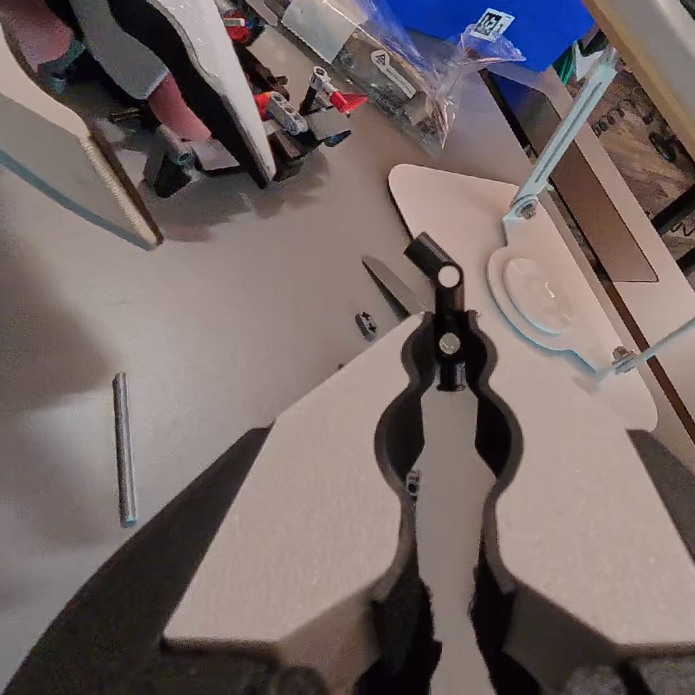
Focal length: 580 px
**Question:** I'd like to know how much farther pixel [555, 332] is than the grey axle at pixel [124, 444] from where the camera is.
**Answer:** Around 0.153 m

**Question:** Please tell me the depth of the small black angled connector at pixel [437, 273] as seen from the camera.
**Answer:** Around 0.136 m

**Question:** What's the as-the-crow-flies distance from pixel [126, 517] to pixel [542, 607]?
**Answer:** Around 0.171 m

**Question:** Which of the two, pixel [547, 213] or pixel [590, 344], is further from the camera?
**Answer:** Pixel [547, 213]

